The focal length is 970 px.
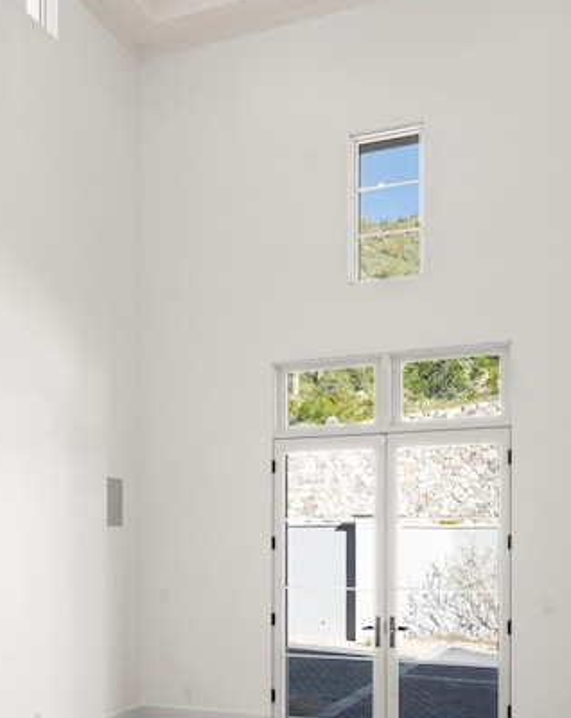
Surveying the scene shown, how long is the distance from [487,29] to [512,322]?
89.5 inches

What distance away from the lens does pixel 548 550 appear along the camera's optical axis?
6853 millimetres

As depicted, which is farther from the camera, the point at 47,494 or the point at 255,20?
the point at 255,20

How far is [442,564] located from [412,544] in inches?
10.8

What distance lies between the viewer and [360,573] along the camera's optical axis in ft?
24.5

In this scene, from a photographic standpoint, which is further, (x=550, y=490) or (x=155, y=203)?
(x=155, y=203)

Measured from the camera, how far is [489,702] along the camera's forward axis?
6.95m

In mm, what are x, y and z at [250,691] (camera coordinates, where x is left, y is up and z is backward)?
(280, -2635, -7557)

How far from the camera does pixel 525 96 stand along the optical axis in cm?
737

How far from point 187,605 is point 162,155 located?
387 cm

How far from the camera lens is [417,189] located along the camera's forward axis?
7.68 metres

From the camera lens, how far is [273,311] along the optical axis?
7.90 m

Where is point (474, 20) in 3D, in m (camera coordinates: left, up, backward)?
(-1.44, 2.58, -7.60)

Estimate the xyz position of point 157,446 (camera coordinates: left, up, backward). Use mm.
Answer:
(1092, -742, -8134)

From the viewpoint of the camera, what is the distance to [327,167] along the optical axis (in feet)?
25.9

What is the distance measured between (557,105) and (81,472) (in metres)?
4.45

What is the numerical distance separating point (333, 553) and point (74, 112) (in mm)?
3999

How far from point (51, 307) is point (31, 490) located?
4.46 ft

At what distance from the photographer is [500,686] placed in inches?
271

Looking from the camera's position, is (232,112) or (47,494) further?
(232,112)

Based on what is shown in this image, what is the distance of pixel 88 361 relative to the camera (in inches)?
294
